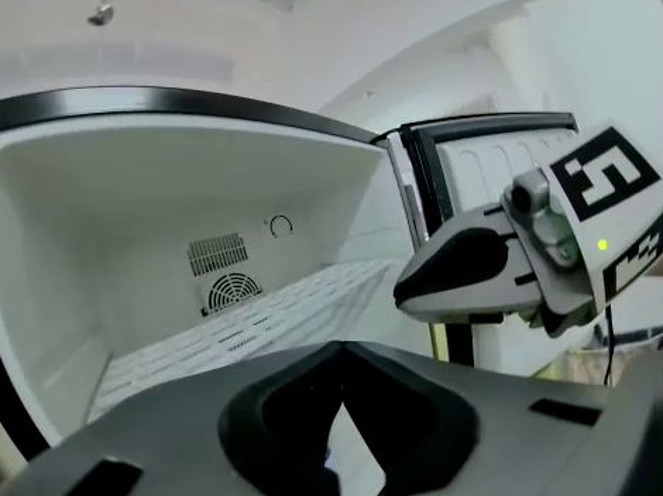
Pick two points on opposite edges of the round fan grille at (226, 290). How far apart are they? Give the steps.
True size ≈ 7.1 cm
Edges: (208, 298), (253, 279)
Size in the image = √((253 - 208)² + (298 - 279)²) = 49 px
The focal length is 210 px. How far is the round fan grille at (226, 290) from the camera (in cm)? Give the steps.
Distance = focal length · true size / size in the image = 210 · 7.1 / 49 = 30.4 cm
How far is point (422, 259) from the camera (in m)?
0.17
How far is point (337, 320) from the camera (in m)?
0.42
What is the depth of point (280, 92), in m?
1.98
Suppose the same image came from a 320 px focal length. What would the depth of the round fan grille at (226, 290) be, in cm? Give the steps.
Distance = focal length · true size / size in the image = 320 · 7.1 / 49 = 46.4 cm
